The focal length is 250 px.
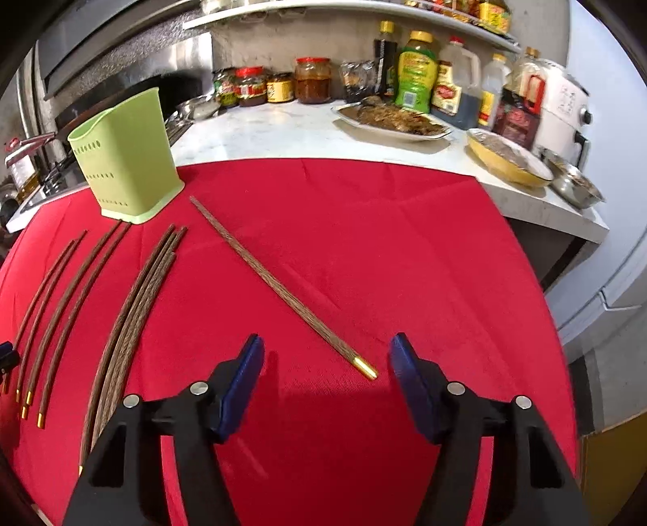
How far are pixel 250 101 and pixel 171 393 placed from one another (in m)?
0.67

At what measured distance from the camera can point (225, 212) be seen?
22.4 cm

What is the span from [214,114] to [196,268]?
53.7 centimetres

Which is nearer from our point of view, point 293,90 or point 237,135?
point 237,135

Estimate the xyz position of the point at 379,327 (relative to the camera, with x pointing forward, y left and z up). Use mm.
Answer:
(154, -34, -33)

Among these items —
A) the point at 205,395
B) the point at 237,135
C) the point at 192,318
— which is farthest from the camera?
the point at 237,135

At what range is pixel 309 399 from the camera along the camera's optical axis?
126 mm

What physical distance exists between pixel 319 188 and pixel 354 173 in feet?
0.17

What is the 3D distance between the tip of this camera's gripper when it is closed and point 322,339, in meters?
0.02

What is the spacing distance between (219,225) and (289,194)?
7.9cm

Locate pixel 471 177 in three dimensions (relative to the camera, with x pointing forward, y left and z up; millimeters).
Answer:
(287, -204, 139)

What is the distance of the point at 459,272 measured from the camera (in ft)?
0.60

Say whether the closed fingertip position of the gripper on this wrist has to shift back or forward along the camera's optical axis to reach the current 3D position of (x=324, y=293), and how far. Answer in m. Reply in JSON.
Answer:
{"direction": "forward", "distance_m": 0.041}

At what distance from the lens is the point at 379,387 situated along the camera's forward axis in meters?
0.13

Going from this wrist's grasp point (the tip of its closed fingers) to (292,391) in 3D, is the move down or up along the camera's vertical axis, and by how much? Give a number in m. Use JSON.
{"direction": "down", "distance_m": 0.028}

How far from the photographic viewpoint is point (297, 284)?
17.4cm

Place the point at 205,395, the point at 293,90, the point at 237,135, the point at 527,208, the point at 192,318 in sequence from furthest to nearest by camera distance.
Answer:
the point at 293,90, the point at 237,135, the point at 527,208, the point at 192,318, the point at 205,395

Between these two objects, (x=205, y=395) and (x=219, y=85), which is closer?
(x=205, y=395)

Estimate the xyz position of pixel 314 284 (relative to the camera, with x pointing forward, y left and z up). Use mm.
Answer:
(174, 8, -5)

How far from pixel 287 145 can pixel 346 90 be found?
1.081ft

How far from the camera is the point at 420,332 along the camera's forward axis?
5.97 inches

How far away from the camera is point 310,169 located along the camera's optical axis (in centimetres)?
27.4

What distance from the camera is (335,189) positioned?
9.74 inches

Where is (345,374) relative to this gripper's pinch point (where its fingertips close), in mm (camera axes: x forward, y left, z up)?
(6, -10, -20)

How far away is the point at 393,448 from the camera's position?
10.8 cm

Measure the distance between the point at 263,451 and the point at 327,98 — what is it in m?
0.68

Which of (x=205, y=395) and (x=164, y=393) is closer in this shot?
(x=205, y=395)
